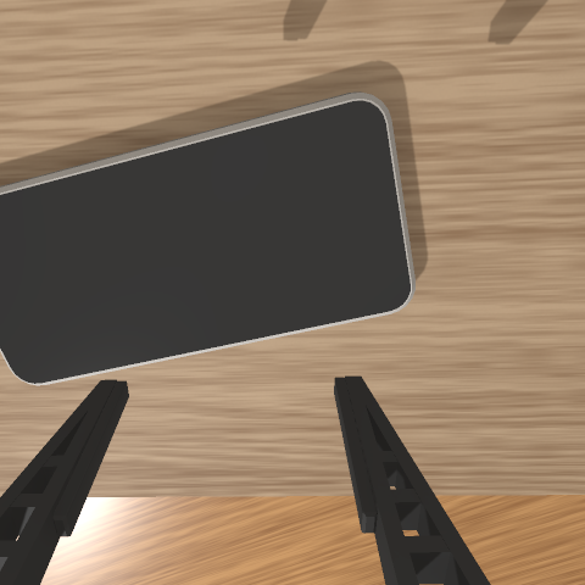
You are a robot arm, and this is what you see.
Operator: gap between jaw tips and the phone in cm?
Robot: 6 cm
Operator: pointing at the point at (229,438): required horizontal and vertical move
Report lengths in cm.
Robot: Left by 1 cm, down by 7 cm
Operator: Quick one: lateral offset from the jaws to the point at (63,316) in cm?
Robot: Left by 6 cm
Operator: In 3D, how far are the fingertips from the point at (233,484) in cm?
Robot: 11 cm
